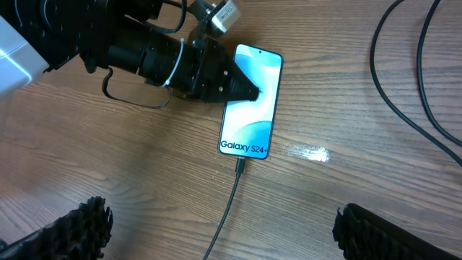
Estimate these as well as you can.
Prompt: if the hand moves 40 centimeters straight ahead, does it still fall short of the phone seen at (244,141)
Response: no

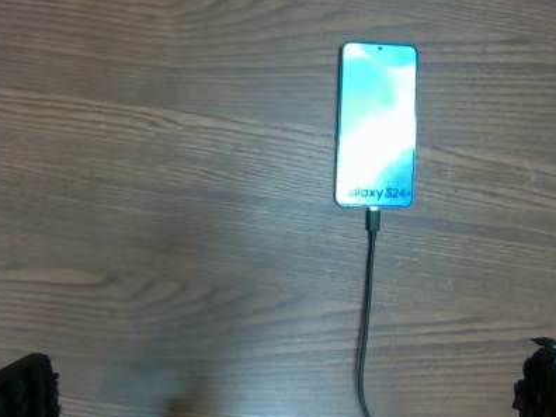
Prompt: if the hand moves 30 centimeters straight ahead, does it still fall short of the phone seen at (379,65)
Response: yes

